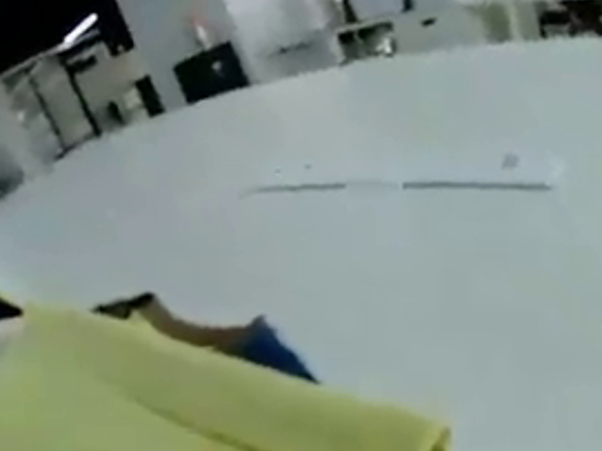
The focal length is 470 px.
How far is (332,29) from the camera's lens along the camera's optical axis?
8.097ft

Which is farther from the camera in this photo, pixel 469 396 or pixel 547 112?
pixel 547 112

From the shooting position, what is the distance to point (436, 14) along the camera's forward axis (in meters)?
2.080

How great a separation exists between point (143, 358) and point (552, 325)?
200 millimetres

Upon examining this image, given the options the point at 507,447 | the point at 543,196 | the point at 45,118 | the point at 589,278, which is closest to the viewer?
the point at 507,447

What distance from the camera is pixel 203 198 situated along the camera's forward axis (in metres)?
0.498

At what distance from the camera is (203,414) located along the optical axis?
18.1 cm

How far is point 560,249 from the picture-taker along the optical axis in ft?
0.759

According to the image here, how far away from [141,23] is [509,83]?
126.25 inches

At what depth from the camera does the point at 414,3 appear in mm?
2134

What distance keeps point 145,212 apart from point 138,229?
0.052 metres

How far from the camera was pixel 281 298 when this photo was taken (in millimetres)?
282

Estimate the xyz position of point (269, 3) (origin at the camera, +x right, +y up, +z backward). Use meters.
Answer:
(-0.201, 1.487, -2.858)

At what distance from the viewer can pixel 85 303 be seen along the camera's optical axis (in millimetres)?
375

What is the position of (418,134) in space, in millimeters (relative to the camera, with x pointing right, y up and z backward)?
(117, 93, -454)

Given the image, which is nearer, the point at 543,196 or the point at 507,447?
the point at 507,447

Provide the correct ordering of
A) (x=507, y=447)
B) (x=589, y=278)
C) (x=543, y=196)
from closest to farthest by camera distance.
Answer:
(x=507, y=447) < (x=589, y=278) < (x=543, y=196)

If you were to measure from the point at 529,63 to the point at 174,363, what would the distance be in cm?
62.8

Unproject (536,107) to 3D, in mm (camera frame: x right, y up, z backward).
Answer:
(241, 127, -429)

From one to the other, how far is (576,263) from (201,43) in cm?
301.1

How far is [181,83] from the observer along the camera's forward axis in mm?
2893

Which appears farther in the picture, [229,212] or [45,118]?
[45,118]

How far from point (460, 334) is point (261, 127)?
1.818ft
